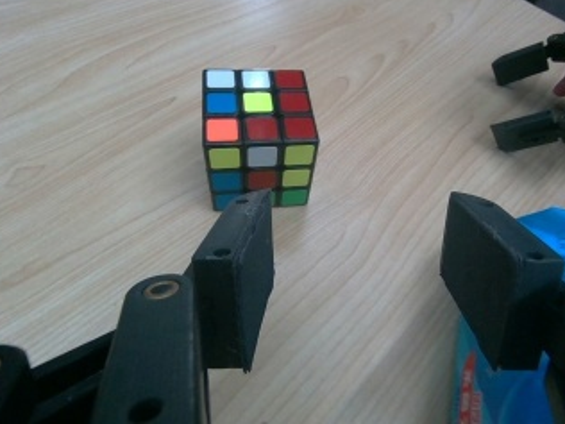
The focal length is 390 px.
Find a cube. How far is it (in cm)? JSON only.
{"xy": [258, 120], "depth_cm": 19.3}
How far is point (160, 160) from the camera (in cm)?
24.0
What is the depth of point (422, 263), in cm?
22.7
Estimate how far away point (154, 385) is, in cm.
5.1
